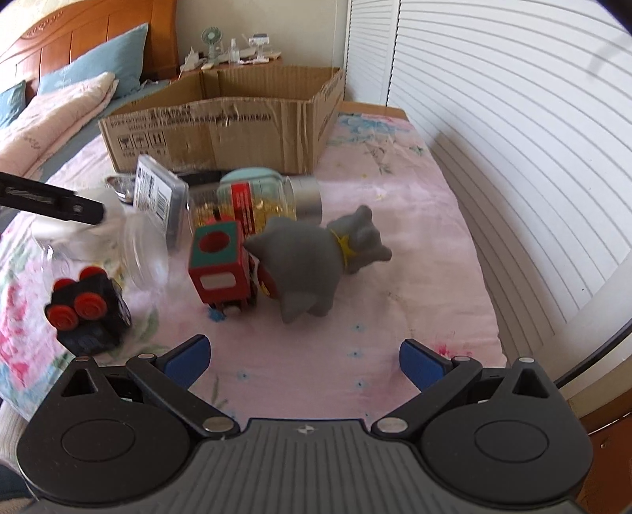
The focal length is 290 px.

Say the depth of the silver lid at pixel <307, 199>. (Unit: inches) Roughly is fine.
8 in
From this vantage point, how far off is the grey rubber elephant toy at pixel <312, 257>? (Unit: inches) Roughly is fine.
6 in
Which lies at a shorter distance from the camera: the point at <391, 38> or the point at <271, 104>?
the point at <271, 104>
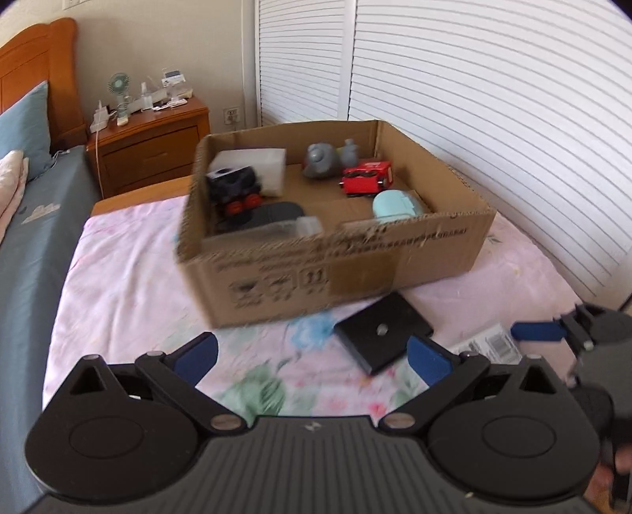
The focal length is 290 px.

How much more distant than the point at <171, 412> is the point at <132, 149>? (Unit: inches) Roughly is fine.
31 in
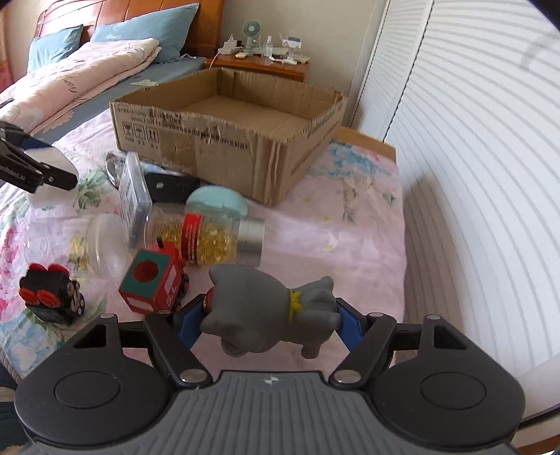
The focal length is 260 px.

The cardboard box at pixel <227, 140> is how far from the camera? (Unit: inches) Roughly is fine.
9 in
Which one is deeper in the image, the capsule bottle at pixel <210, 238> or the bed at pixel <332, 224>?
the bed
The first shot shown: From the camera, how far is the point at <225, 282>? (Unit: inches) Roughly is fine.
6 in
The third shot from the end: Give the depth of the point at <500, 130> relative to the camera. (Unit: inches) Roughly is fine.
12 in
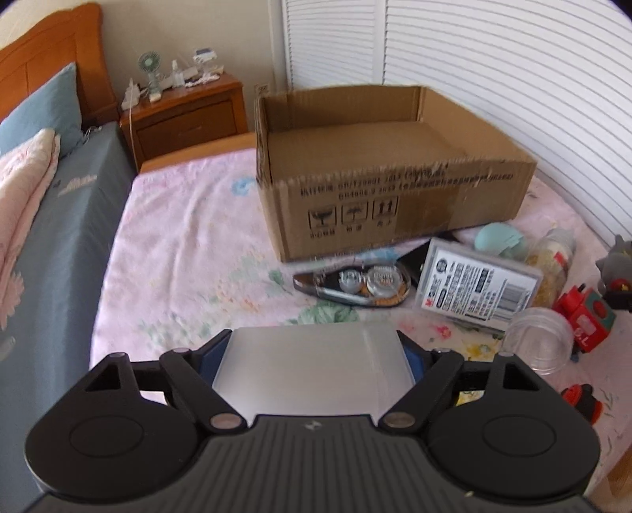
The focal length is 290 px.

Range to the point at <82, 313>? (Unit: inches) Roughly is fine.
13 in
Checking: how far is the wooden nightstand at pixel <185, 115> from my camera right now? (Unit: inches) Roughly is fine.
35 in
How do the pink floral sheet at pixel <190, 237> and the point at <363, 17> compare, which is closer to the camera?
the pink floral sheet at pixel <190, 237>
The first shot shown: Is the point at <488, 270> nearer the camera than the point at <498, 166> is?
no
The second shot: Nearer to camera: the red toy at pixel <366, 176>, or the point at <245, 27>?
the red toy at pixel <366, 176>
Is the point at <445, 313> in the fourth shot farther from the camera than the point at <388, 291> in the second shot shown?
no
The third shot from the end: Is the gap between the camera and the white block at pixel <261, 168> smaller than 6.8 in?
no
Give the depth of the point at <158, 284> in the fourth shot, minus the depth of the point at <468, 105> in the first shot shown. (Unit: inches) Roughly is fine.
-5 in
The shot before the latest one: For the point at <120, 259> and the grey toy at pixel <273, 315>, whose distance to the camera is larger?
the point at <120, 259>
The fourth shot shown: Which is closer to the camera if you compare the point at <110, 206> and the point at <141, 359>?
the point at <141, 359>
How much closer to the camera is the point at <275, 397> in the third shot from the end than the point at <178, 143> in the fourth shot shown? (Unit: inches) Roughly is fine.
30 in
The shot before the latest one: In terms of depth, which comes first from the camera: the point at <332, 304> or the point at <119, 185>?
the point at <332, 304>
